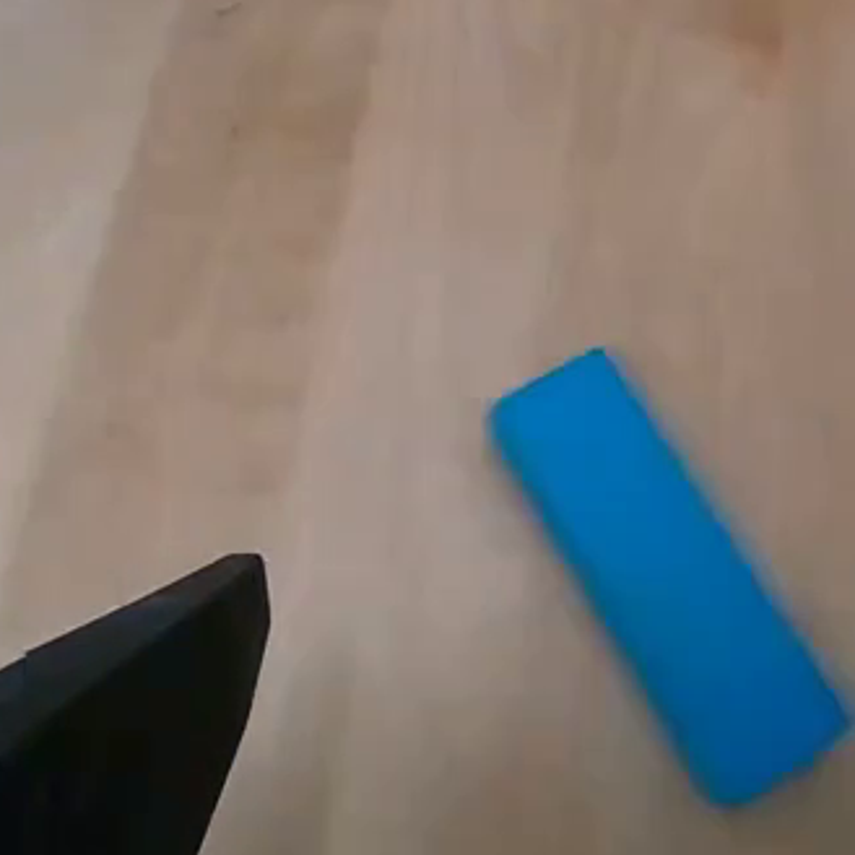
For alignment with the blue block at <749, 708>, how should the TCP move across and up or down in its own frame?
You'd move 31 millimetres to the right and 27 millimetres down.
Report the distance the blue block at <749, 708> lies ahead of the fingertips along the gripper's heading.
Roughly 15 millimetres.
